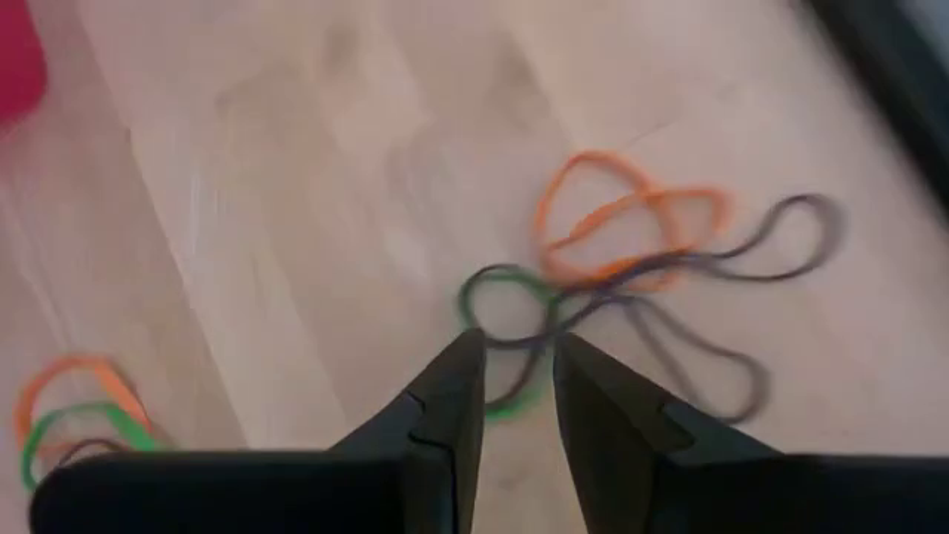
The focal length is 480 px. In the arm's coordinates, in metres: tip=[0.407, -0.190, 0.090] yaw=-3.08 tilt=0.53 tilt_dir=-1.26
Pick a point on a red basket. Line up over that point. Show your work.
Red basket: at (24, 101)
Going straight down, the gripper lands at: (537, 349)
Gap right in the image ≈ -0.250 m
Gap up in the image ≈ 0.121 m
Image right, in the arm's axes = (cos(yaw), sin(yaw)) = (cos(-3.08), sin(-3.08)) = (-0.998, -0.062)
Image up, in the arm's axes = (-sin(yaw), cos(yaw)) = (0.062, -0.998)
Move = gap right × image right + gap up × image up = -0.250 × (-0.998, -0.062) + 0.121 × (0.062, -0.998) = (0.257, -0.105) m
Goal = tip + move = (0.407, -0.190) + (0.257, -0.105) = (0.664, -0.295) m
Distance to move = √(0.257² + (-0.105)²) = 0.278 m
Lined up before moving (within 0.02 m)? 0.278 ≥ 0.02, so no
